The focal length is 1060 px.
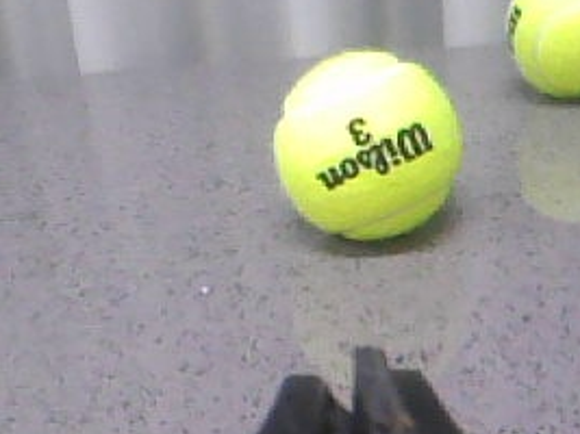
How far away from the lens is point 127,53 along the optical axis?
68.6cm

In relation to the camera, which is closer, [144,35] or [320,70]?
[320,70]

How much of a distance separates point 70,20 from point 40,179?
0.654 feet

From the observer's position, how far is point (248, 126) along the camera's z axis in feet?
1.812

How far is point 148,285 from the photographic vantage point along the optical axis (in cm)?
38.4

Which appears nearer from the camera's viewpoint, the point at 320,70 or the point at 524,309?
the point at 524,309

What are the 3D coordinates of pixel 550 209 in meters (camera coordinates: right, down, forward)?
(0.101, -0.003, 0.406)

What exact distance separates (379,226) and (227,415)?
10.7cm

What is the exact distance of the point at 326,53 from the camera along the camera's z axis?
66.5cm

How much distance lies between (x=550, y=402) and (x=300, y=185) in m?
0.129

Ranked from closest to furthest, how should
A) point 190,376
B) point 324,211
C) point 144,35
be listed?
point 190,376, point 324,211, point 144,35

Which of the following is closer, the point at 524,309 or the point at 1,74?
the point at 524,309

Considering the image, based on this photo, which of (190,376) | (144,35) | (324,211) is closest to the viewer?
(190,376)

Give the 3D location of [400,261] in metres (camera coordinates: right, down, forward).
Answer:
(0.040, 0.016, 0.378)

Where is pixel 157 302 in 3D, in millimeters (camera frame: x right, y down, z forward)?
(-45, 29, 370)

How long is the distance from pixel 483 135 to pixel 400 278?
15.1 centimetres

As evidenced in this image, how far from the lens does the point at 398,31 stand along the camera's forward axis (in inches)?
26.78

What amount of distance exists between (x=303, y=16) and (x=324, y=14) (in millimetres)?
14

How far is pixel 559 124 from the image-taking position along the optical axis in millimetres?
498

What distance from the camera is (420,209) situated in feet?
1.243

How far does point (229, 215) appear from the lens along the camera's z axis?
439 mm

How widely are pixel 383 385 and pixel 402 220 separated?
27.2 centimetres

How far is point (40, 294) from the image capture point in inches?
15.31
